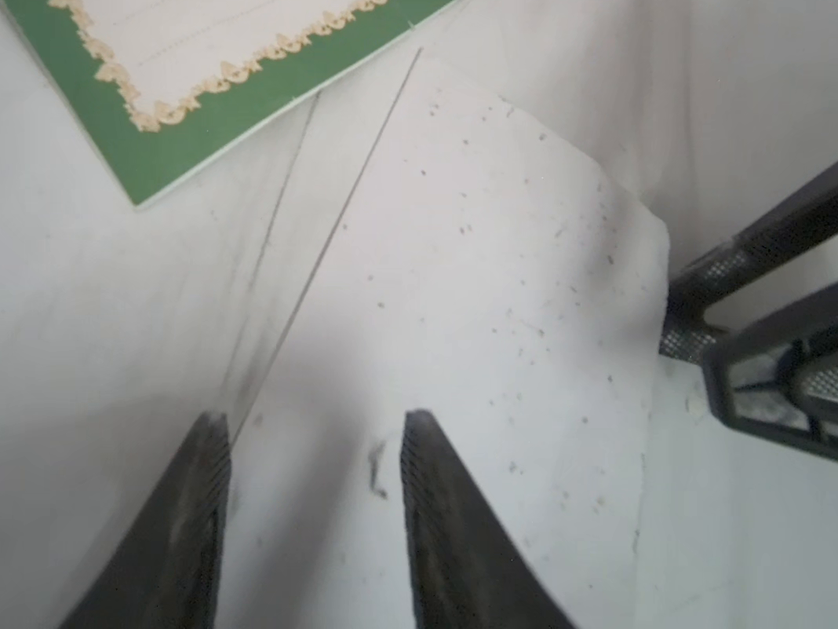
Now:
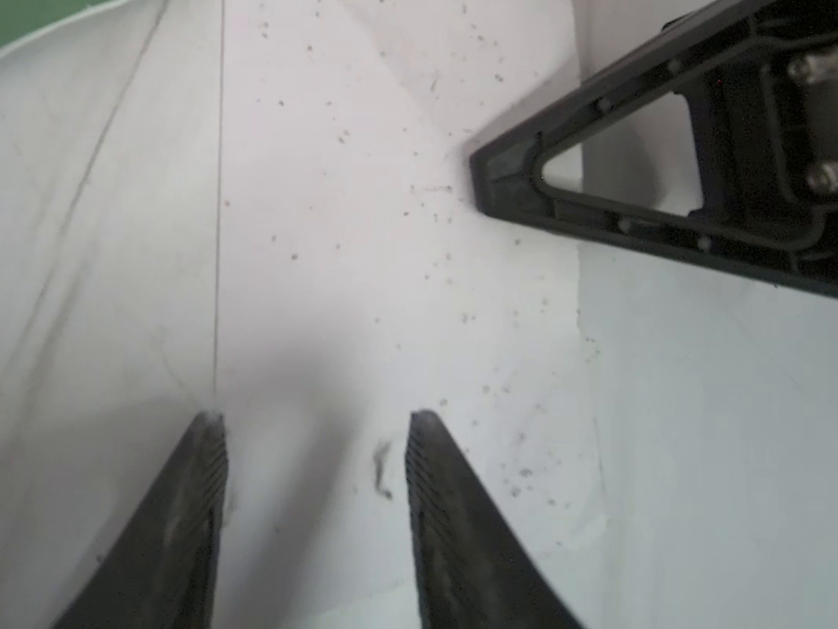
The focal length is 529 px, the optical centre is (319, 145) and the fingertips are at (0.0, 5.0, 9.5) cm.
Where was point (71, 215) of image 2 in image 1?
[256, 274]
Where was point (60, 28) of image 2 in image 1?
[273, 120]
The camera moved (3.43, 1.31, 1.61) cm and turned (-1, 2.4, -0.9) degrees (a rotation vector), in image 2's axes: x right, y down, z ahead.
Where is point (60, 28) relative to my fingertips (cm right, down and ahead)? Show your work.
Same point in image 1: (273, 120)
Lens distortion: small
Corrected for the turn = (273, 120) rotated by (1, -2.4, 0.9) degrees = (251, 110)
Disparity in x = 251 − 60 = 191 px
Pixels from centre = 251 − 319 = -68 px
Depth = (focal length × move right − pixels from centre × move ahead) ÷ disparity = (529 × 3.43 − (-68) × 1.61) ÷ 191 = (1814.47 − (-109.48)) ÷ 191 = 1923.95 ÷ 191 = 10.1 cm
Right of the camera = (x − centre x) × depth ÷ focal length = (60 − 319) × 10.1 ÷ 529 = -4.9 cm
Down from the camera = (y − centre y) × depth ÷ focal length = (28 − 145) × 10.1 ÷ 529 = -2.2 cm
Offset = (right, down, depth) − fingertips = (-4.9, -2.2, 10.1) − (0.0, 5.0, 9.5) = (-4.9, -7.2, 0.6) cm
Between the fingers? no
